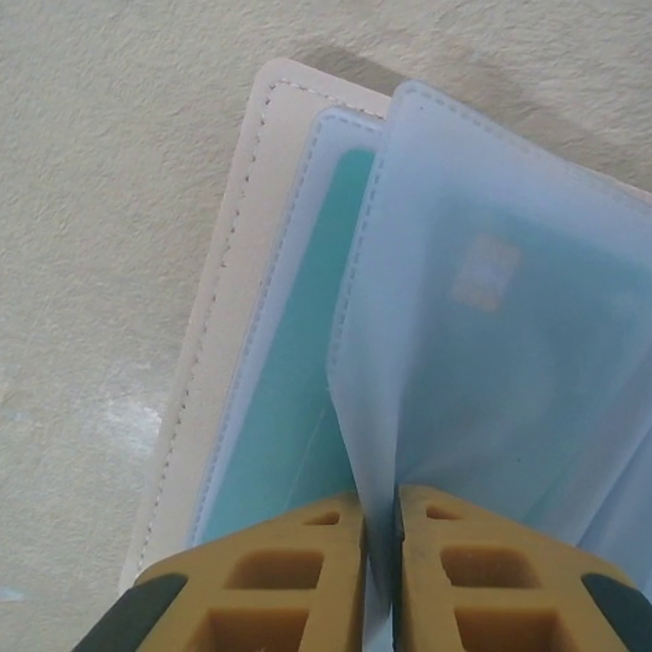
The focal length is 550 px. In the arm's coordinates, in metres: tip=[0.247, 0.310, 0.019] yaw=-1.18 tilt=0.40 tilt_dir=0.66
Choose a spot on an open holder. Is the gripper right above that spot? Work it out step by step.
Open holder: pixel (253, 212)
Where the gripper would land: (384, 513)
Gap right in the image ≈ -0.024 m
Gap up in the image ≈ 0.052 m
Image right, in the arm's axes = (cos(yaw), sin(yaw)) = (cos(-1.18), sin(-1.18)) = (0.381, -0.925)
Image up, in the arm's axes = (-sin(yaw), cos(yaw)) = (0.925, 0.381)
Move = gap right · image right + gap up · image up = -0.024 · (0.381, -0.925) + 0.052 · (0.925, 0.381) = (0.039, 0.042) m
Goal = tip + move = (0.247, 0.310) + (0.039, 0.042) = (0.286, 0.352) m
Length of the move = √(0.039² + 0.042²) = 0.057 m
Lined up (within 0.02 m)? 0.057 ≥ 0.02, so no
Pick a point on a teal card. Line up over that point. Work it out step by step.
Teal card: pixel (304, 363)
Where the gripper would land: (384, 513)
Gap right in the image ≈ -0.014 m
Gap up in the image ≈ 0.025 m
Image right, in the arm's axes = (cos(yaw), sin(yaw)) = (cos(-1.18), sin(-1.18)) = (0.381, -0.925)
Image up, in the arm's axes = (-sin(yaw), cos(yaw)) = (0.925, 0.381)
Move = gap right · image right + gap up · image up = -0.014 · (0.381, -0.925) + 0.025 · (0.925, 0.381) = (0.018, 0.022) m
Goal = tip + move = (0.247, 0.310) + (0.018, 0.022) = (0.265, 0.332) m
Length of the move = √(0.018² + 0.022²) = 0.028 m
Lined up before moving (within 0.02 m)? 0.028 ≥ 0.02, so no
